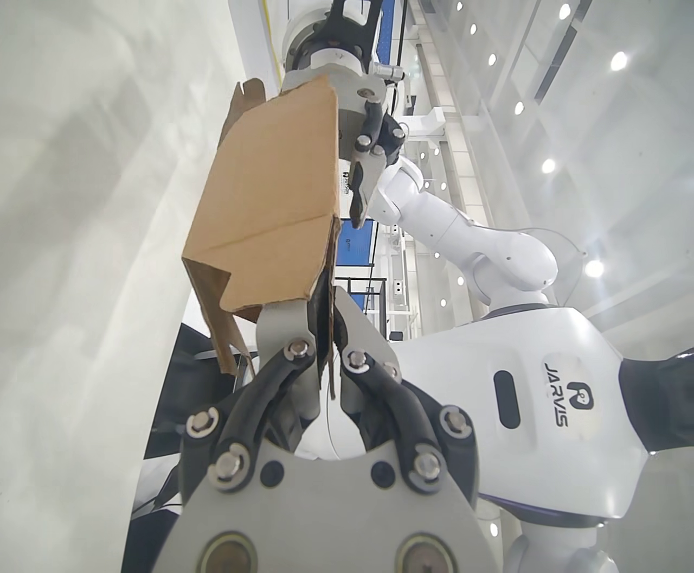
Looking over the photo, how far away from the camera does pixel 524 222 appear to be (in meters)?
4.301

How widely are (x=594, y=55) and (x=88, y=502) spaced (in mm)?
5692

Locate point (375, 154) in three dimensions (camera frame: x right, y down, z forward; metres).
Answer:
(0.026, -0.082, 0.154)

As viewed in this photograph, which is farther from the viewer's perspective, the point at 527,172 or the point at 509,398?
the point at 527,172

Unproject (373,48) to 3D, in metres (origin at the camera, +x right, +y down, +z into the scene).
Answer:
(0.033, -0.190, 0.194)

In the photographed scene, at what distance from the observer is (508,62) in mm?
4284

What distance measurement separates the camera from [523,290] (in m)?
0.444

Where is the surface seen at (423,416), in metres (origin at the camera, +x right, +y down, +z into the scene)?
(0.025, 0.034, 0.070)

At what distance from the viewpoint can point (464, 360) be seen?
371mm

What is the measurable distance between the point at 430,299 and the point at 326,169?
558.2cm

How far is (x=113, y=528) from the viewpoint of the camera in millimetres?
197

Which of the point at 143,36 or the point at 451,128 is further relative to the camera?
the point at 451,128

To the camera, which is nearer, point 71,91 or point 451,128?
point 71,91

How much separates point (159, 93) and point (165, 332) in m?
0.246

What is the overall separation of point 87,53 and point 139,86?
0.057 m

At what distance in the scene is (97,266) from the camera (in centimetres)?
19.3

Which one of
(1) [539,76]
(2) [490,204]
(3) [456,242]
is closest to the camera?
(3) [456,242]

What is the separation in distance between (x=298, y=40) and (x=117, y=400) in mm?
329

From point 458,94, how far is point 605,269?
181.19 inches

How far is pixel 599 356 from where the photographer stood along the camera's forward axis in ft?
1.042

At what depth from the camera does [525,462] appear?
0.286 m

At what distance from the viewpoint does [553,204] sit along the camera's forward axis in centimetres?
389.9

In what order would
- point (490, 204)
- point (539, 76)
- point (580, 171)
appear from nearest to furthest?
point (580, 171), point (539, 76), point (490, 204)
